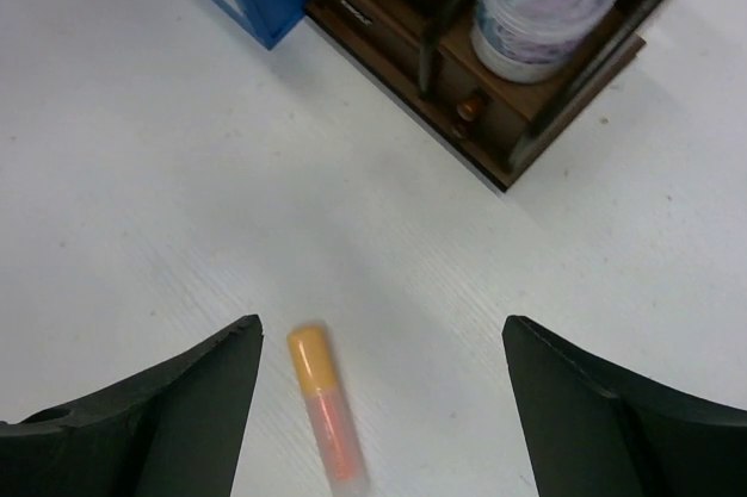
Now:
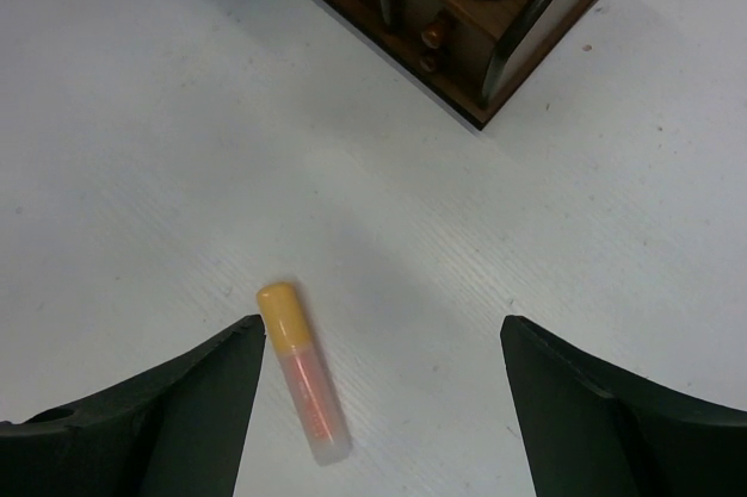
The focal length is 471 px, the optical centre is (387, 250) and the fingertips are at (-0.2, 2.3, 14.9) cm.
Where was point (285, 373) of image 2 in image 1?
[310, 414]
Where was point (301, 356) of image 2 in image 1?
[325, 398]
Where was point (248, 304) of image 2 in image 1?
[277, 345]
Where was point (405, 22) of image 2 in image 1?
[439, 92]
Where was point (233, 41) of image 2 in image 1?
[276, 97]
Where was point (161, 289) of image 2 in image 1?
[194, 326]
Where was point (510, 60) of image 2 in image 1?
[540, 135]
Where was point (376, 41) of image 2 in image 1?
[410, 105]
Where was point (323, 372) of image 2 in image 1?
[346, 414]
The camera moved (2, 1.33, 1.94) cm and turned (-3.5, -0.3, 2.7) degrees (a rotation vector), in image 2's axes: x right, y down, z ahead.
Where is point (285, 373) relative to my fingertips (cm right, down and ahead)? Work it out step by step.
In image 1: (310, 414)
Lens distortion: small
Without the rotation = (310, 414) rotated by (3.5, 0.3, -2.7) degrees = (321, 386)
Shift in x = 321 − 285 = 36 px
Pixels from centre = 321 − 387 = -66 px
Depth = (focal length × move right − pixels from centre × move ahead) ÷ shift = (471 × 2 − (-66) × 1.94) ÷ 36 = (942 − (-128.04)) ÷ 36 = 1070.04 ÷ 36 = 29.7 cm
Right of the camera = (x − centre x) × depth ÷ focal length = (285 − 387) × 29.7 ÷ 471 = -6.4 cm
Down from the camera = (y − centre y) × depth ÷ focal length = (373 − 250) × 29.7 ÷ 471 = 7.8 cm
From the fingertips = (right, down, depth) − fingertips = (-6.4, 7.8, 29.7) − (-0.2, 2.3, 14.9) = (-6.2, 5.5, 14.8) cm
Between the fingers? no
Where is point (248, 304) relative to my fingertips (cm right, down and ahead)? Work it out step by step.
In image 1: (277, 345)
Lens distortion: small
Without the rotation = (277, 345) rotated by (3.5, 0.3, -2.7) degrees = (285, 320)
Shift in x = 285 − 248 = 37 px
Pixels from centre = 285 − 387 = -102 px
Depth = (focal length × move right − pixels from centre × move ahead) ÷ shift = (471 × 2 − (-102) × 1.94) ÷ 37 = (942 − (-197.88)) ÷ 37 = 1139.88 ÷ 37 = 30.8 cm
Right of the camera = (x − centre x) × depth ÷ focal length = (248 − 387) × 30.8 ÷ 471 = -9.1 cm
Down from the camera = (y − centre y) × depth ÷ focal length = (304 − 250) × 30.8 ÷ 471 = 3.5 cm
From the fingertips = (right, down, depth) − fingertips = (-9.1, 3.5, 30.8) − (-0.2, 2.3, 14.9) = (-8.9, 1.2, 15.9) cm
Between the fingers? no
